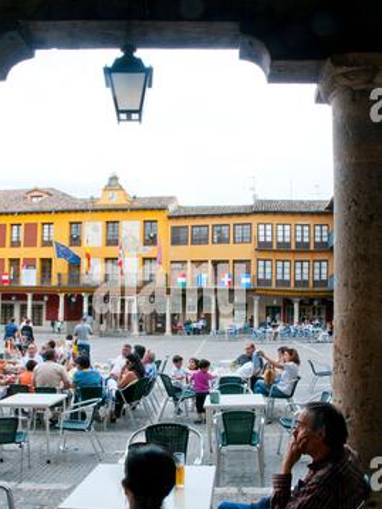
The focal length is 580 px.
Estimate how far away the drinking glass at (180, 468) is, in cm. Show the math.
Edges: (179, 452), (181, 488)
Actual size ≈ 19.9 cm
Apparent size = √((181 - 179)² + (488 - 452)²) = 36 px
Depth = focal length × actual size / apparent size = 580 × 19.9 / 36 = 320.6 cm
